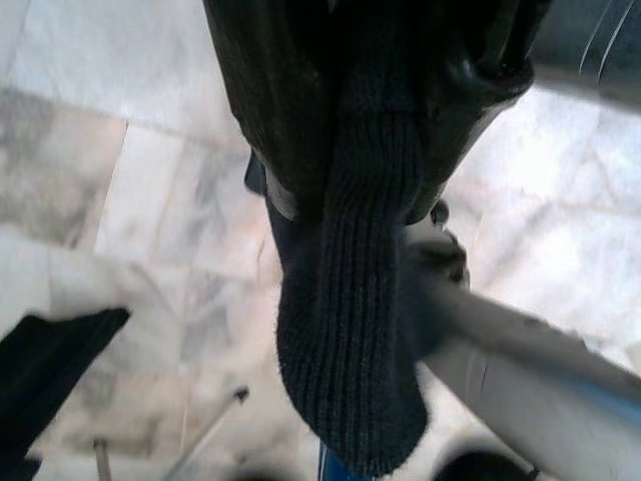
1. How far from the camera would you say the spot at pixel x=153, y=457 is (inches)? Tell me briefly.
It's 43.6 inches away.
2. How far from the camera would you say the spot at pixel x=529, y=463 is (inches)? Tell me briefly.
It's 10.5 inches away.
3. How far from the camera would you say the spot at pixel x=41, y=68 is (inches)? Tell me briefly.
It's 28.4 inches away.
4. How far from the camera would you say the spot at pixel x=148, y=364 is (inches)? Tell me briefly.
It's 38.6 inches away.
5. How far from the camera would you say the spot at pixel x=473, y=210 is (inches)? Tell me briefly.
It's 32.0 inches away.
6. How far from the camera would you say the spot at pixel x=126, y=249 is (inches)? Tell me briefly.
It's 33.7 inches away.
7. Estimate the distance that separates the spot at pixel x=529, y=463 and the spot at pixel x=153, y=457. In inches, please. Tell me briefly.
Approximately 44.3 inches.
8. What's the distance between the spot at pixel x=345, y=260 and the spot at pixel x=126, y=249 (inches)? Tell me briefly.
Approximately 35.5 inches.
